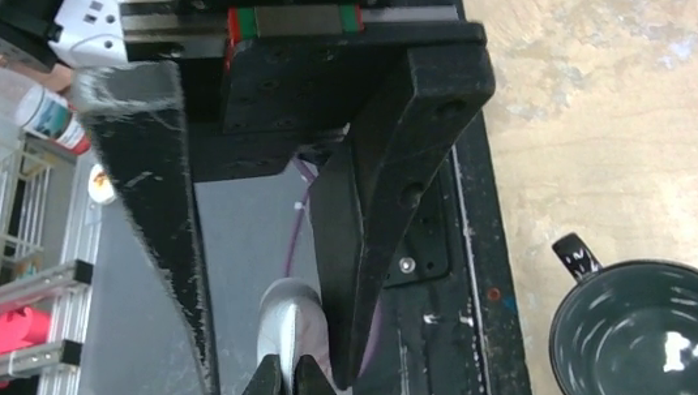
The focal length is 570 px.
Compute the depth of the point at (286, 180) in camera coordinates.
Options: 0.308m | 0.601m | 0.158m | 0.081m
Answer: 0.601m
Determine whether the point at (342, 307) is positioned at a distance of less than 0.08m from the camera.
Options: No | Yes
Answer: No
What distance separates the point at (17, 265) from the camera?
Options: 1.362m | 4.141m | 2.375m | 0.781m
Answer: 2.375m
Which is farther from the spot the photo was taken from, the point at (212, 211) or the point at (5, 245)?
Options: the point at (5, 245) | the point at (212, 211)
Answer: the point at (5, 245)
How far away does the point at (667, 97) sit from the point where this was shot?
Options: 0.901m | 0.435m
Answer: 0.435m
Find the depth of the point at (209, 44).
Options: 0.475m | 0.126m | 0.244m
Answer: 0.126m
